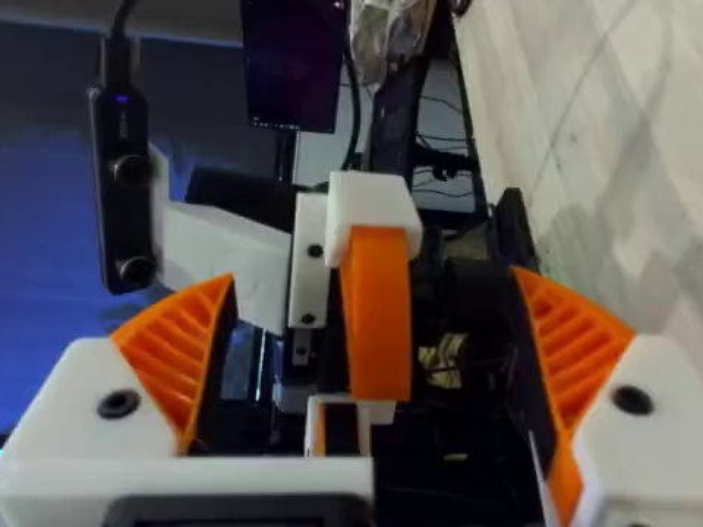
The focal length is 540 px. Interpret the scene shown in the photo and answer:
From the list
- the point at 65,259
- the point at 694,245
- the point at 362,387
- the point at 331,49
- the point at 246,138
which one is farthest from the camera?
the point at 246,138

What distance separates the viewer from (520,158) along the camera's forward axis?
1.576 feet

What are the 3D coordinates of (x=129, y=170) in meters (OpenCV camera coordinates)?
(-0.123, -0.052, 0.298)

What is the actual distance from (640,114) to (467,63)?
1.245ft

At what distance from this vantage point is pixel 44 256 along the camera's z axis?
2435 millimetres

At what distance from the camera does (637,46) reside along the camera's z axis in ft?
1.039

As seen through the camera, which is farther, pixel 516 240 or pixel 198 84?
pixel 198 84

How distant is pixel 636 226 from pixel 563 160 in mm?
109

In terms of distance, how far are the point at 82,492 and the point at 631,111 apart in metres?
0.335

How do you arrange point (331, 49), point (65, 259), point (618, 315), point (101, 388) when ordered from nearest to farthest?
point (101, 388)
point (618, 315)
point (331, 49)
point (65, 259)

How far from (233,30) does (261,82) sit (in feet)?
5.088

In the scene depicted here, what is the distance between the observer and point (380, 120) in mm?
1090

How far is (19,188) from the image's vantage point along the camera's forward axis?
8.356ft

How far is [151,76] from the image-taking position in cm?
299.3

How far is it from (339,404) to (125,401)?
160mm

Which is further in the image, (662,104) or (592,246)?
(592,246)

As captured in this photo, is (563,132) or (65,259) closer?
(563,132)

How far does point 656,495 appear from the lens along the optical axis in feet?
0.395

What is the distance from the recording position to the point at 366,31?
49.87 inches

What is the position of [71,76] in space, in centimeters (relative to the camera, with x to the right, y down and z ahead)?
(-150.4, -100.5, 288.6)

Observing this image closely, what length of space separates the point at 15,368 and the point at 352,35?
1.928m

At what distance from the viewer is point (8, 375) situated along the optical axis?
2211 mm

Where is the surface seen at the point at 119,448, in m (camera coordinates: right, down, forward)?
(-0.057, 0.045, 0.133)
